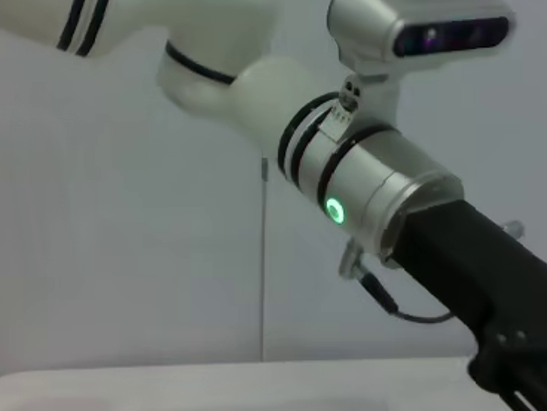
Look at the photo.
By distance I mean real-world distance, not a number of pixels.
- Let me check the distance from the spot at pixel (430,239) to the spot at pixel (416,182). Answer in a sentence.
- From the spot at pixel (430,239) to the spot at pixel (416,182) it is 3.0 centimetres.
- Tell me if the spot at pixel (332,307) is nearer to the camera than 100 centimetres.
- Yes
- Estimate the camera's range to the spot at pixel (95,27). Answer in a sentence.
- The picture puts the spot at pixel (95,27) at a depth of 48.9 centimetres.
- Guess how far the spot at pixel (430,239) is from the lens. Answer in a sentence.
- Relative to the camera, the spot at pixel (430,239) sits at a depth of 44.5 centimetres.
